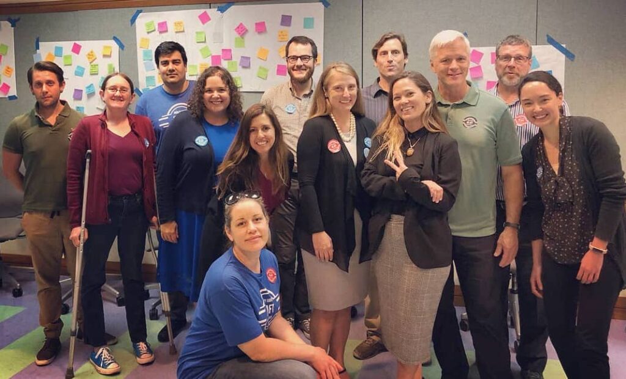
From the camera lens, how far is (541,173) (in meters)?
1.93

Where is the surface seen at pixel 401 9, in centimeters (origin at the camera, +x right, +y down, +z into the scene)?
(59, -120, 334)

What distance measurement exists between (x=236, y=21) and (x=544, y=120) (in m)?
2.41

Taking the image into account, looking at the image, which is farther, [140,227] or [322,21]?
[322,21]

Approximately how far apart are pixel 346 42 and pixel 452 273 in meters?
1.91

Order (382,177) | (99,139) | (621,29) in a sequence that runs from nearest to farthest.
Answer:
(382,177)
(99,139)
(621,29)

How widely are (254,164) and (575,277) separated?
4.49ft

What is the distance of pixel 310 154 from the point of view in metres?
2.04

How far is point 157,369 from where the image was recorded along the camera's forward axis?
8.65ft

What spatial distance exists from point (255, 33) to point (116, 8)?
114cm

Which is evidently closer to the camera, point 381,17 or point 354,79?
point 354,79

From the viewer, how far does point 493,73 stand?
3266mm

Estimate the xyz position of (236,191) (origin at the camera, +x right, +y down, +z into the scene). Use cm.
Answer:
(-33, 1, 221)

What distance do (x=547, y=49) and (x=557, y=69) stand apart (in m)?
0.14

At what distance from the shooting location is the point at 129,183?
252 cm

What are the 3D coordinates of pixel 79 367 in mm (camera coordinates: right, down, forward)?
(-1236, 942, 2648)

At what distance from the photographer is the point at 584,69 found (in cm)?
314

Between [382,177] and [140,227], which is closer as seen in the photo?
[382,177]

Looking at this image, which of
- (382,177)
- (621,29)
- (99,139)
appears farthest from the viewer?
(621,29)

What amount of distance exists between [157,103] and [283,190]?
1.10 m

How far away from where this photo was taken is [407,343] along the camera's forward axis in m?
1.98

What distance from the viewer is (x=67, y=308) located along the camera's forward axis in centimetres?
342

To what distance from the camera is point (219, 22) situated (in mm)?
3615
